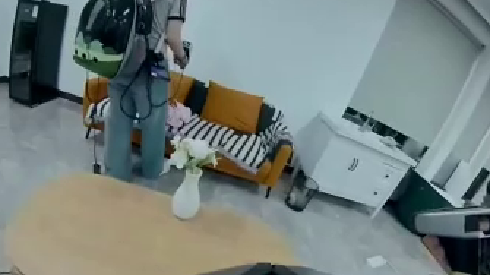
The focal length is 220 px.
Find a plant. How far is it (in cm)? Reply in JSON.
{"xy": [190, 154], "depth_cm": 65.0}
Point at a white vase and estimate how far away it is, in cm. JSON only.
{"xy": [187, 202], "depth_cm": 75.1}
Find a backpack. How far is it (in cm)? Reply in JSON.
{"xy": [116, 21], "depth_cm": 76.1}
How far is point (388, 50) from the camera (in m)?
2.12
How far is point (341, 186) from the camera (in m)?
2.12
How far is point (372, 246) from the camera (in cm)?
189.7
